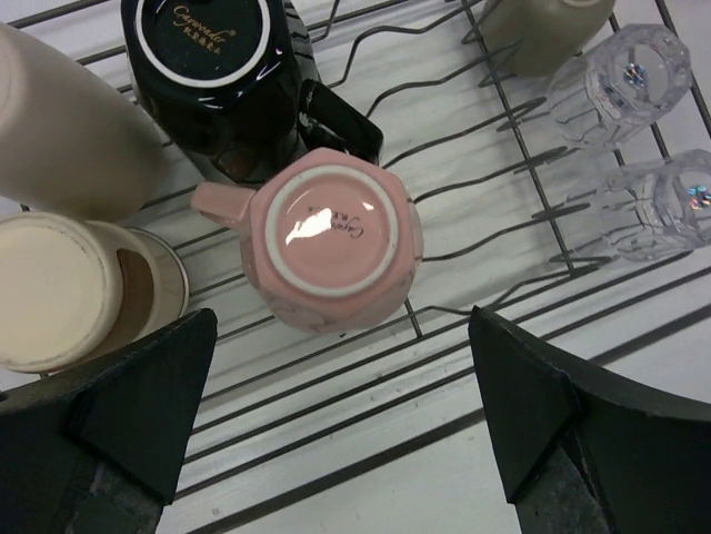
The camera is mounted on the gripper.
> Please report the distance between the lens and the black mug at (217, 68).
about 0.153 metres
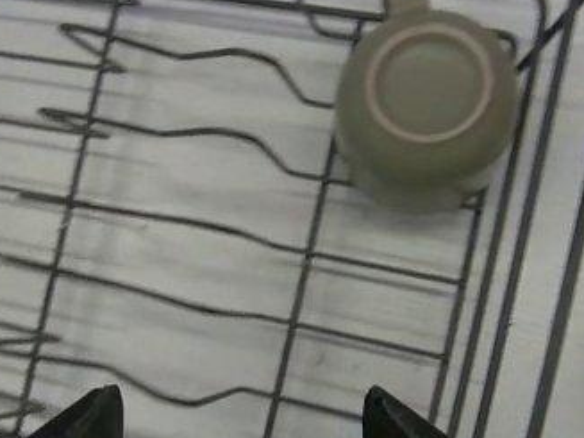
> Please report the distance between the lens and the small grey-olive cup at (431, 90).
about 0.230 metres
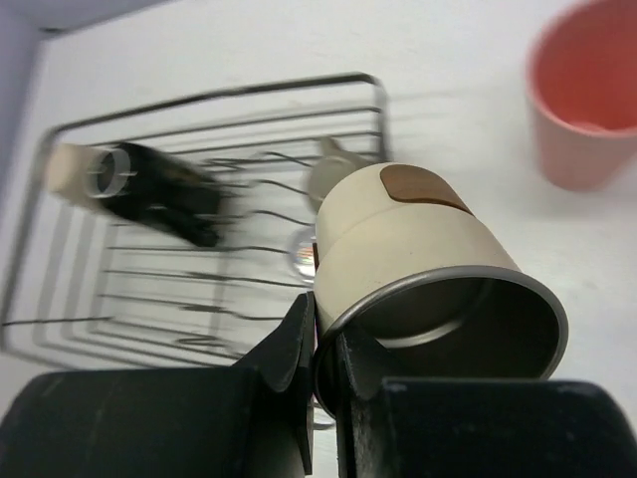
> Please report the distance between the lens and the cream cup at (408, 244).
about 0.112 metres
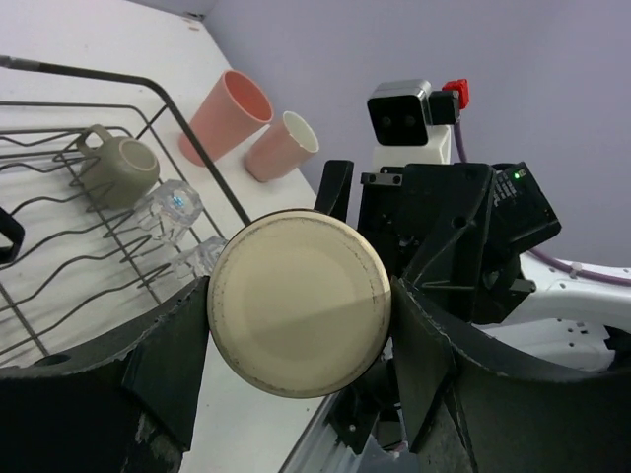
> Please report the distance between the lens and the cream cup at (296, 301).
about 0.131 metres
